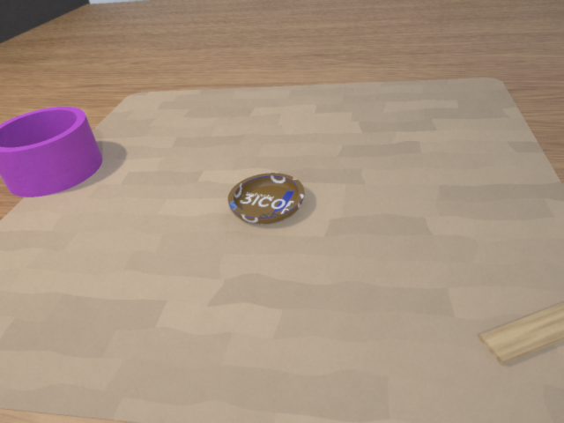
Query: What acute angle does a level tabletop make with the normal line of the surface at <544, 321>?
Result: About 90 deg.
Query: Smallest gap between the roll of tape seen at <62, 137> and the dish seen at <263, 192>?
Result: About 15.7 centimeters.
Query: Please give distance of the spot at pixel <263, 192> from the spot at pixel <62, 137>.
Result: About 18.7 centimeters.
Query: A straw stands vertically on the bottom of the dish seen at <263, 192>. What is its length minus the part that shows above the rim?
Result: About 0.8 centimeters.
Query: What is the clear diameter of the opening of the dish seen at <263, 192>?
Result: About 5.3 centimeters.
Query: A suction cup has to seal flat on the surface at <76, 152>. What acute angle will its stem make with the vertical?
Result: About 90 deg.
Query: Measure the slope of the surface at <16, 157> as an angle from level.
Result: About 90 deg.
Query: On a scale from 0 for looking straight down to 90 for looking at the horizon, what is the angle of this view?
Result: About 53 deg.
